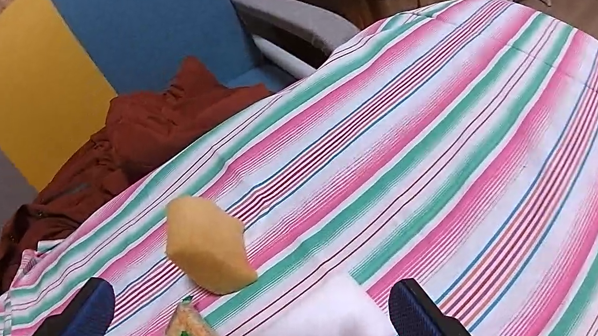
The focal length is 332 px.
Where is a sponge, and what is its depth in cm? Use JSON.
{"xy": [206, 244], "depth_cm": 21.6}
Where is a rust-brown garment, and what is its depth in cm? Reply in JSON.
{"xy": [144, 122], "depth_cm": 39.0}
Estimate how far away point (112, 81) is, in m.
0.750
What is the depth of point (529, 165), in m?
0.192
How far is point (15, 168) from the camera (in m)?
0.772
